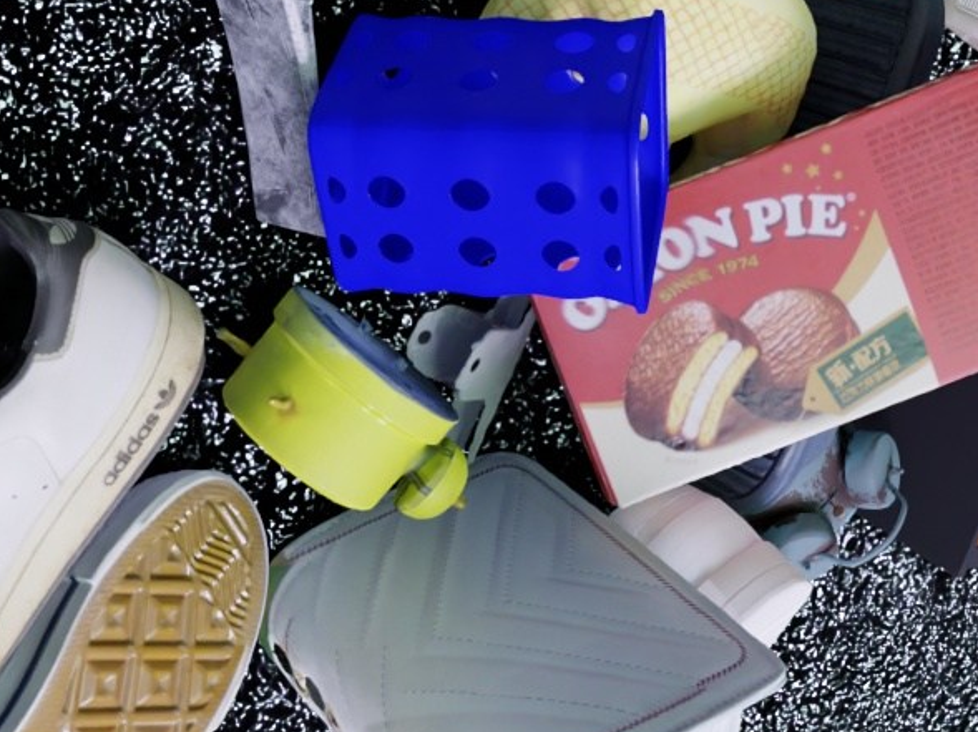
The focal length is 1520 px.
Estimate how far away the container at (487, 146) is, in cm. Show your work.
Edge pixels: (309, 162), (669, 162)
Actual span ≈ 12.9 cm
Apparent span = 669 − 309 = 360 px
Depth = focal length × actual span / apparent span = 1520 × 12.9 / 360 = 54.5 cm
